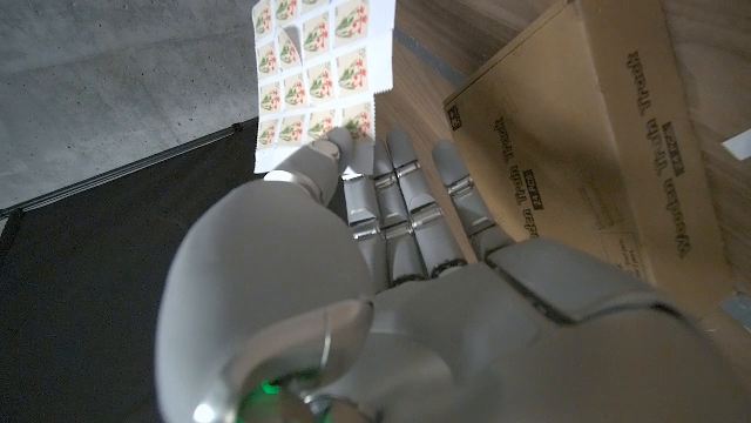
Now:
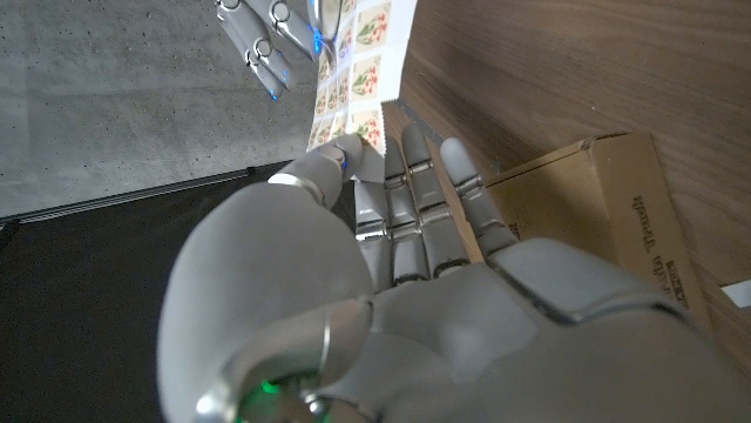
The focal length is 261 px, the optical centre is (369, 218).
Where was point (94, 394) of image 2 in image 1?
[128, 348]
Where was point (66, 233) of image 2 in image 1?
[68, 214]
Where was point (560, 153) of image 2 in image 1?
[544, 17]
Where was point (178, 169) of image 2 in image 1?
[163, 137]
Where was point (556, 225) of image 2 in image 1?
[543, 106]
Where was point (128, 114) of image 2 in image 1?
[95, 83]
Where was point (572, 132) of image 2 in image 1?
out of view
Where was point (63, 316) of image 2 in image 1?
[84, 288]
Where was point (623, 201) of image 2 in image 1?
[616, 59]
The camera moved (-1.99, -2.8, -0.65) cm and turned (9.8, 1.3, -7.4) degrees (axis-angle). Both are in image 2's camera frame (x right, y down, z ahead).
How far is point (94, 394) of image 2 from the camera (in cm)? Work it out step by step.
In image 1: (128, 348)
Lens distortion: small, but non-square pixels can throw off triangulation
Depth by eye: about 37.4 cm
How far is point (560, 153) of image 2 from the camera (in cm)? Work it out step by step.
In image 1: (544, 17)
Lens distortion: small, but non-square pixels can throw off triangulation
Depth by eye: about 18.8 cm
